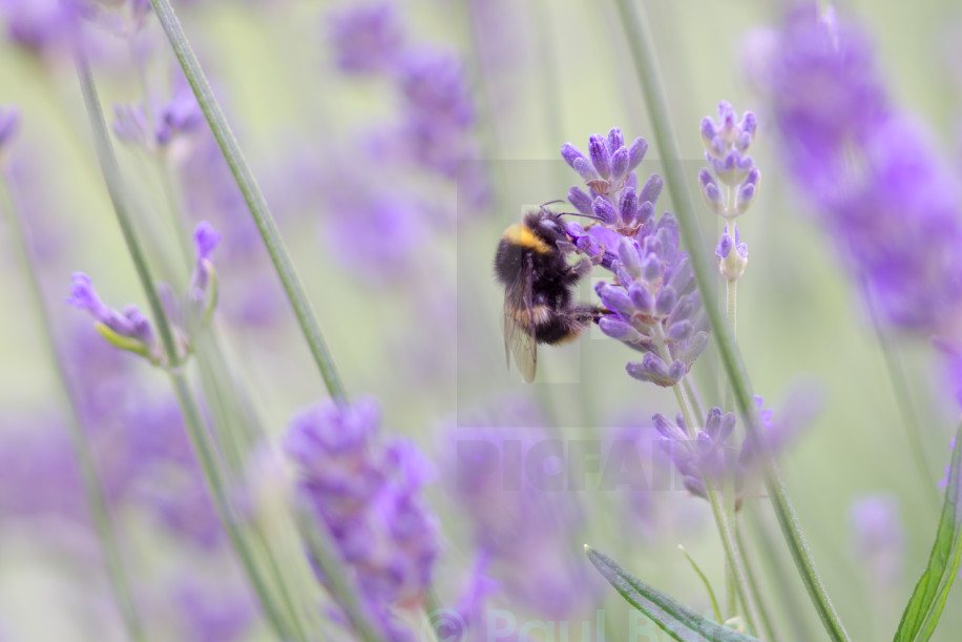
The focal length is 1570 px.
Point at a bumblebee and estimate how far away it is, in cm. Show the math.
Pixel: (539, 289)
Endpoints: (535, 380), (539, 208)
Size in pixels = sqrt((539 - 535)^2 + (380 - 208)^2) = 172 px
Actual size: about 1.9 cm
Distance = focal length * actual size / size in pixels = 1570 * 1.9 / 172 = 17.3 cm
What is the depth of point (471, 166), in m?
0.199
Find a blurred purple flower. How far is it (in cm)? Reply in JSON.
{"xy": [873, 181], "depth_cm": 13.2}
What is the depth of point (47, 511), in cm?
20.9
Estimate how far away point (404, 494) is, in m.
0.117
